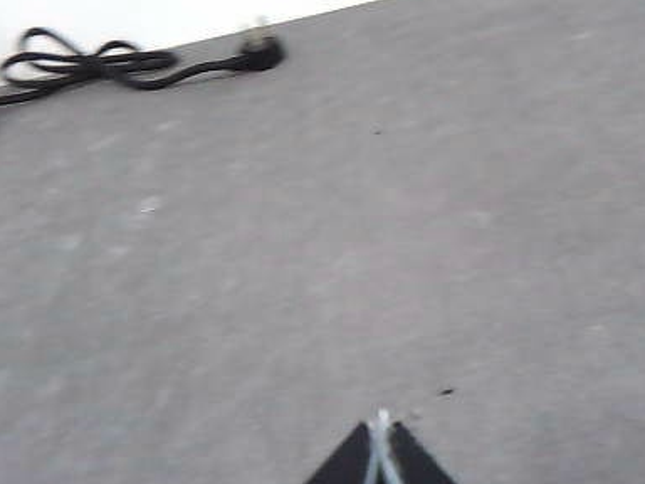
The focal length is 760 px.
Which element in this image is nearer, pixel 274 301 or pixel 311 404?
pixel 311 404

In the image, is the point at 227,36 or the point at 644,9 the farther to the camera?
the point at 227,36

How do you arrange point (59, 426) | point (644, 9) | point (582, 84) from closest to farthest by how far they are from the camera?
point (59, 426) → point (582, 84) → point (644, 9)

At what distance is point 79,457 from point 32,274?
16.0cm

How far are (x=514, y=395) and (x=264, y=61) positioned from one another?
434 mm

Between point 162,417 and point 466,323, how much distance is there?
133mm

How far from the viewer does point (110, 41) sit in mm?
738

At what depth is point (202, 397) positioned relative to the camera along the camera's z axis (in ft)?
1.044

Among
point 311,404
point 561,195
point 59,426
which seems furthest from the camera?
point 561,195

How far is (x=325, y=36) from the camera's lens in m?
0.680

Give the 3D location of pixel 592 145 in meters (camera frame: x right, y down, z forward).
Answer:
(0.151, -0.054, 0.419)

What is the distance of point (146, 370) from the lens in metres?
0.342

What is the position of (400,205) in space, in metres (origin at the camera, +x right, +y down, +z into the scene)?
(0.042, -0.020, 0.411)

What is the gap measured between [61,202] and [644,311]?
36.7 cm

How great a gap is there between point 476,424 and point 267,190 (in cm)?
23.0

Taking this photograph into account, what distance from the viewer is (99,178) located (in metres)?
0.525

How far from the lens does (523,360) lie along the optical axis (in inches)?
11.53

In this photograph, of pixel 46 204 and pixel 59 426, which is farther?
pixel 46 204

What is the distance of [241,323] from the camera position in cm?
35.5

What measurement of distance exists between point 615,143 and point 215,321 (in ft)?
0.783

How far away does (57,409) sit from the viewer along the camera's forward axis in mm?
334

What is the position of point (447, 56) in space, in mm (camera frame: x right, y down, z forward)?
(95, -141, 580)

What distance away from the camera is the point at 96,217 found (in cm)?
47.8
